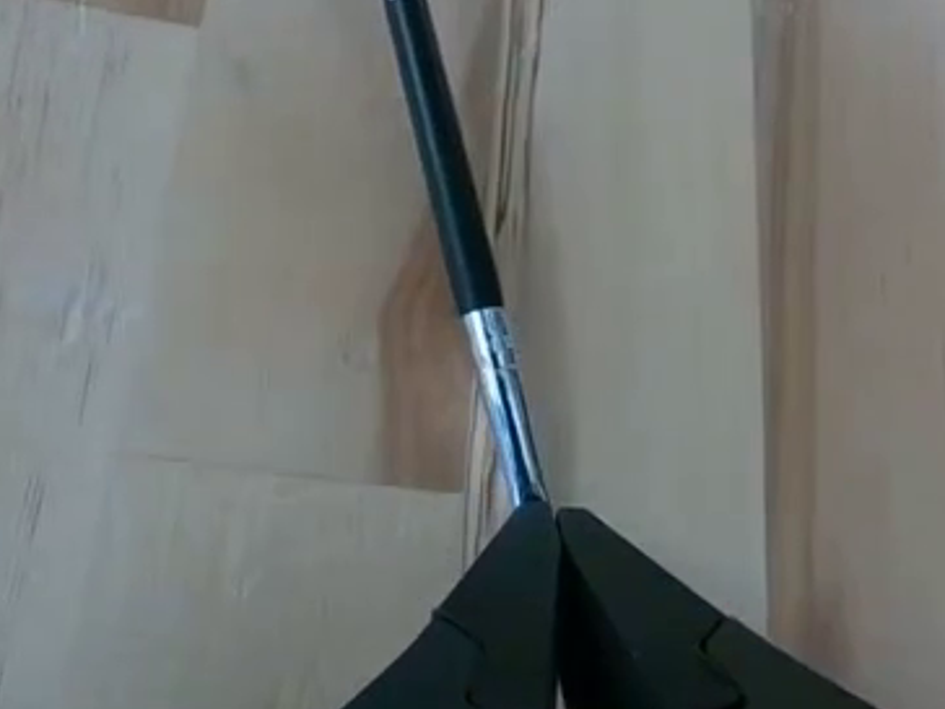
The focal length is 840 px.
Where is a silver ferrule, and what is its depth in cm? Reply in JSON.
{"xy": [484, 323], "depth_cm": 10.8}
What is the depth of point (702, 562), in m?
0.11
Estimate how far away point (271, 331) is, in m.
0.10
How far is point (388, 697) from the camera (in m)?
0.06
